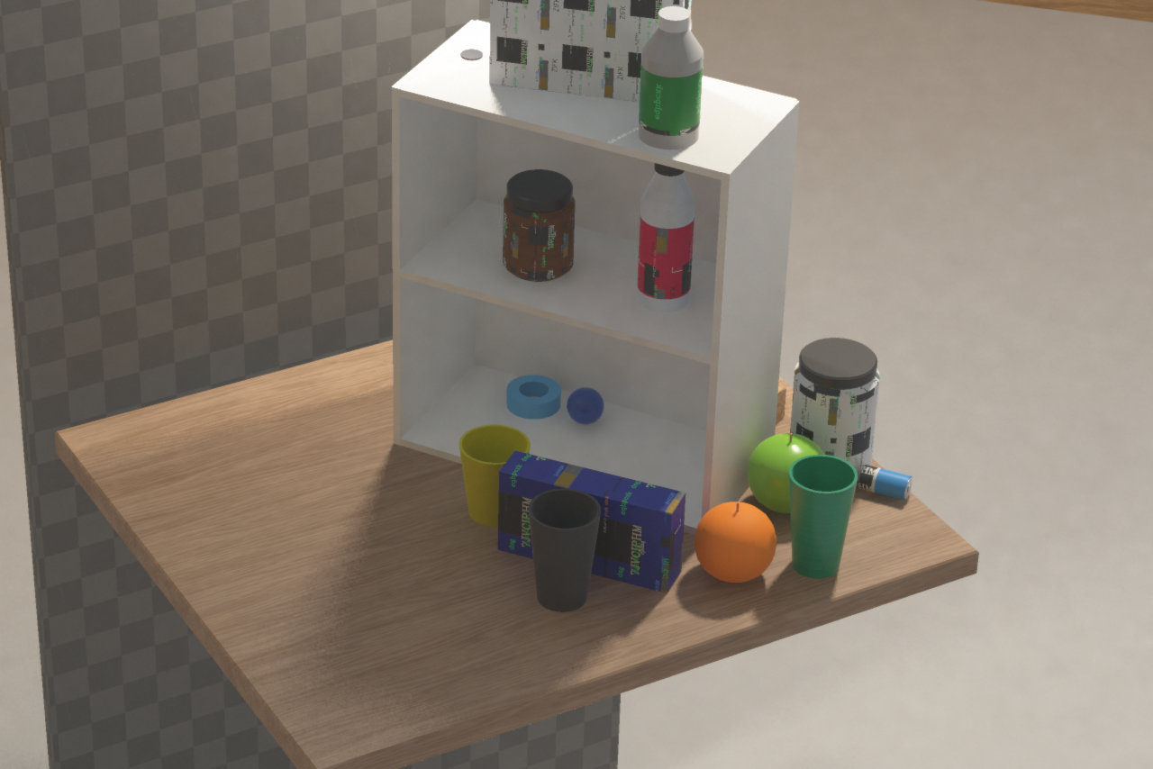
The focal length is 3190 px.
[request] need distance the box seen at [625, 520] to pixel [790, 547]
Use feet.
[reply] My estimate is 0.6 feet.
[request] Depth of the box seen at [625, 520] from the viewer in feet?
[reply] 10.3 feet or so.
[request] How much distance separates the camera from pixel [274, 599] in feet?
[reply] It's about 10.3 feet away.
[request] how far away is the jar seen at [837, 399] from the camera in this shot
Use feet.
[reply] The jar seen at [837, 399] sits about 10.7 feet away.
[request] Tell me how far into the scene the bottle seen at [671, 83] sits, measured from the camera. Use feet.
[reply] Estimated at 9.9 feet.
